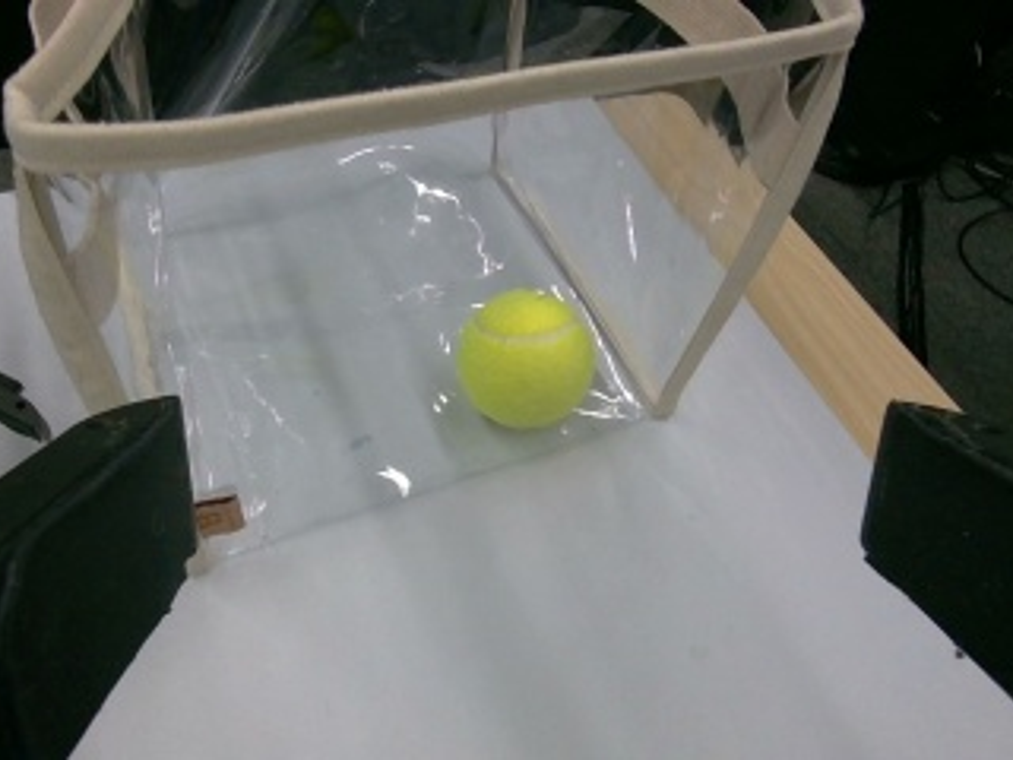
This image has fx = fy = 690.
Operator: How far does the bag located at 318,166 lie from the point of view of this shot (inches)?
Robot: 17.4 inches, roughly.
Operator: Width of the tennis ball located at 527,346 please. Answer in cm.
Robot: About 6.2 centimeters, judging by the image.
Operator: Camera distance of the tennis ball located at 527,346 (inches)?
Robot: I'd say 12.1 inches.
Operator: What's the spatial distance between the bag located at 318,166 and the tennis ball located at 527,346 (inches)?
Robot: I'd say 8.7 inches.
